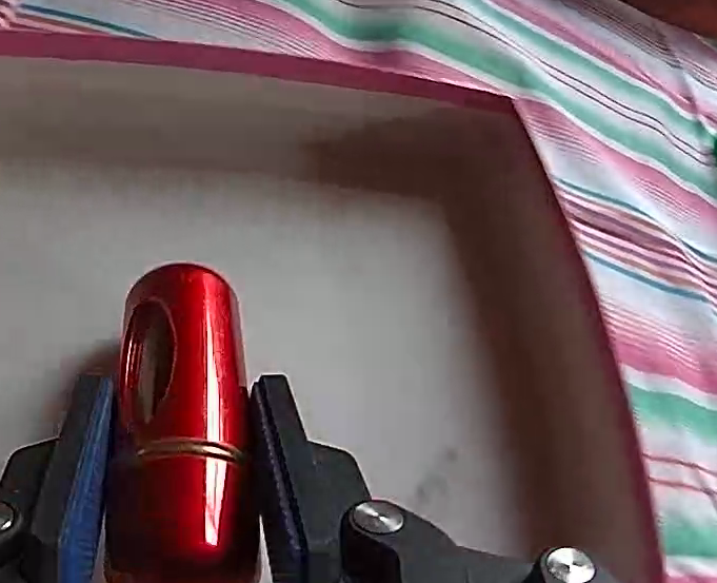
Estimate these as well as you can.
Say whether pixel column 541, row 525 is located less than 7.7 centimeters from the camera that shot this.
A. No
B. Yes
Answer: A. No
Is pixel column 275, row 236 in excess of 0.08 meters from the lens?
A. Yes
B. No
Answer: A. Yes
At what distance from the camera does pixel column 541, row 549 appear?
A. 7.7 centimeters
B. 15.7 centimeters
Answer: B. 15.7 centimeters
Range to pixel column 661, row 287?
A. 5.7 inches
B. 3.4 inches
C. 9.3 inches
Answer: C. 9.3 inches
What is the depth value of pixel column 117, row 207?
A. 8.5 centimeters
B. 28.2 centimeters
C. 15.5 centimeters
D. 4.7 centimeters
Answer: C. 15.5 centimeters
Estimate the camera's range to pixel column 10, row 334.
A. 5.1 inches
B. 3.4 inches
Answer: A. 5.1 inches
